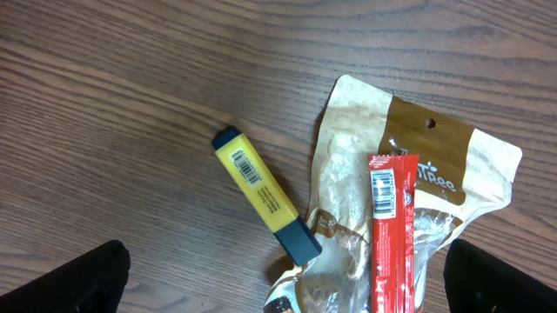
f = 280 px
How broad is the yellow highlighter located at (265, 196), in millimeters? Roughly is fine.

24 millimetres

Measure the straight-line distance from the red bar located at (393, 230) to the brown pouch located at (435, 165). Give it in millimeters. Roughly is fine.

57 millimetres

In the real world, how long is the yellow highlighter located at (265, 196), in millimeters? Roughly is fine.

117 millimetres

